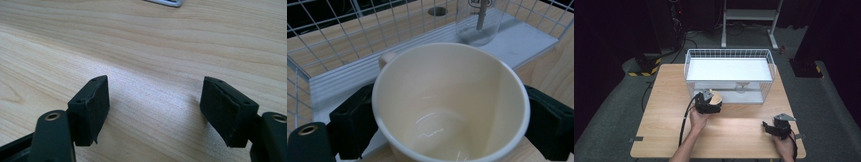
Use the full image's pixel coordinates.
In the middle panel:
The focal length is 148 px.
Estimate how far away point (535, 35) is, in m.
0.267
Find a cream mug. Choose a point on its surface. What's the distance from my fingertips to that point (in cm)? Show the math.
Where the fingertips would meet: at (443, 90), depth ~ 11.4 cm
Cream mug: at (449, 104), depth ~ 13.6 cm
Forward = object depth - fingertip depth = 13.6 - 11.4 = 2.2 cm
Right of the fingertips ~ 0.8 cm
Down from the fingertips ~ 1.4 cm
Total distance = sqrt(forward**2 + right**2 + down**2) = sqrt(2.2**2 + 0.8**2 + 1.4**2) = 2.7 cm
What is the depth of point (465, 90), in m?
0.118
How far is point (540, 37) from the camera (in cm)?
26.3
